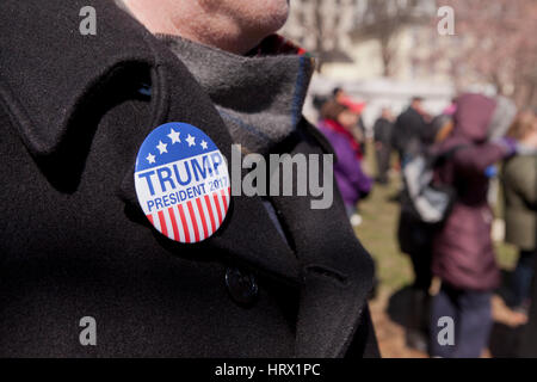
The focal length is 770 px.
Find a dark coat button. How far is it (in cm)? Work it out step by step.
Position in the image: (241, 287)
Opposite edges: (228, 267), (253, 302)
Span in pixels = sqrt((253 - 228)^2 + (302 - 267)^2) = 43 px
Physical span: about 2.7 cm
Depth = focal length * physical span / span in pixels = 770 * 2.7 / 43 = 48.3 cm
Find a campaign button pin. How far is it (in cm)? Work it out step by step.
Position in the image: (183, 182)
Opposite edges: (167, 123), (197, 241)
Span in pixels = sqrt((197 - 167)^2 + (241 - 123)^2) = 122 px
Physical span: about 7.4 cm
Depth = focal length * physical span / span in pixels = 770 * 7.4 / 122 = 46.7 cm
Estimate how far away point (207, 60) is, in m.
0.512
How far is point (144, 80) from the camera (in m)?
0.467
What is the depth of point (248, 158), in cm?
52.2
